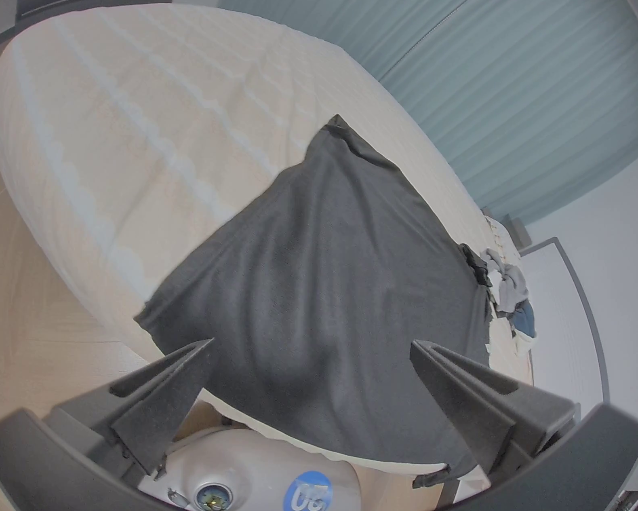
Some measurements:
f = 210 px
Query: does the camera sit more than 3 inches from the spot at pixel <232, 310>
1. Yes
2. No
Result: 1
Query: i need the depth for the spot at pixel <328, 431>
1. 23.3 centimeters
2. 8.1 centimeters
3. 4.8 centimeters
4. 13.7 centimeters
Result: 4
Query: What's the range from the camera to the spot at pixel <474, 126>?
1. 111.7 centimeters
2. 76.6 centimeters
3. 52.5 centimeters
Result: 1
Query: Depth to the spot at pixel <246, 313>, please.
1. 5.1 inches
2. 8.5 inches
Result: 1
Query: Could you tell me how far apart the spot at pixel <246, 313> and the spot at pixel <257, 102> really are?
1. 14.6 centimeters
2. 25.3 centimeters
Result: 2
